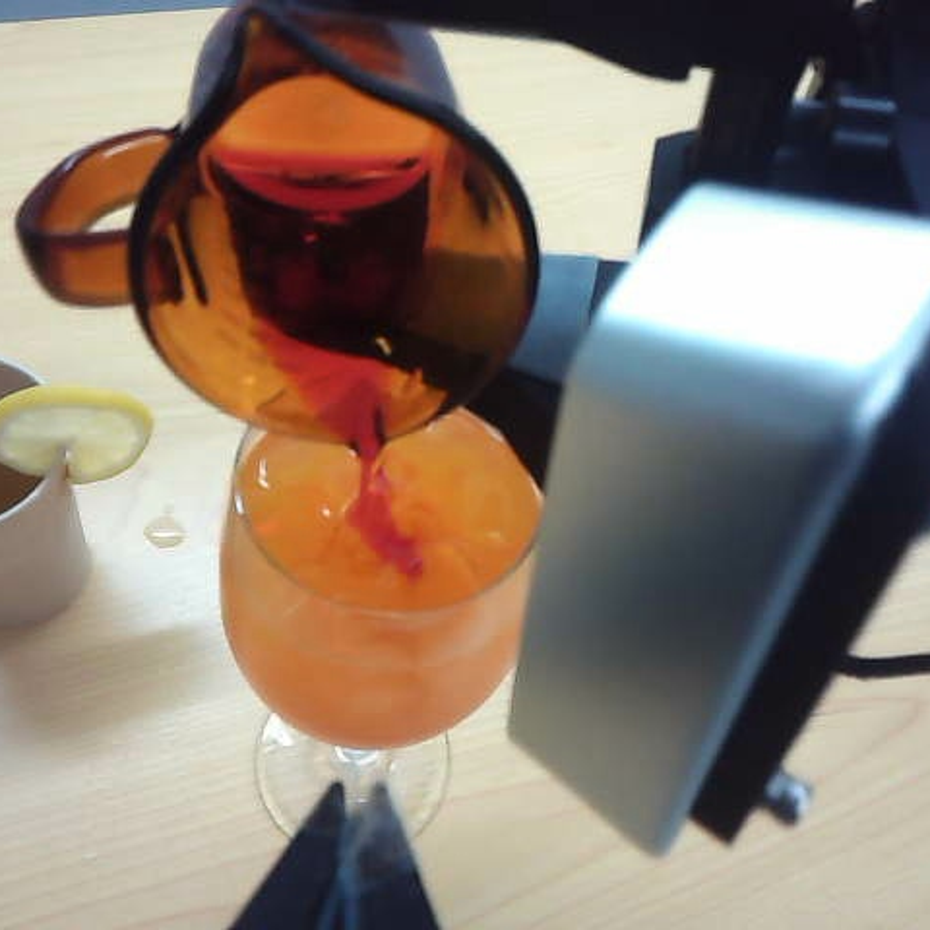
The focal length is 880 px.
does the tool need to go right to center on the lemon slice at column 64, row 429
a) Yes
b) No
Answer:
b) No
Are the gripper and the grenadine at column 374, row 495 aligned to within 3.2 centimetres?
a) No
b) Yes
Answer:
b) Yes
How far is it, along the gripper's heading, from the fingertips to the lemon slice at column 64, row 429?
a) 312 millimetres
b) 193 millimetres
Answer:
b) 193 millimetres
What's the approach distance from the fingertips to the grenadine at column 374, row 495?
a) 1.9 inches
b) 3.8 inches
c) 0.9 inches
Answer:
b) 3.8 inches
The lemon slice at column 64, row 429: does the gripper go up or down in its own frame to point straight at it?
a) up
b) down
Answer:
b) down
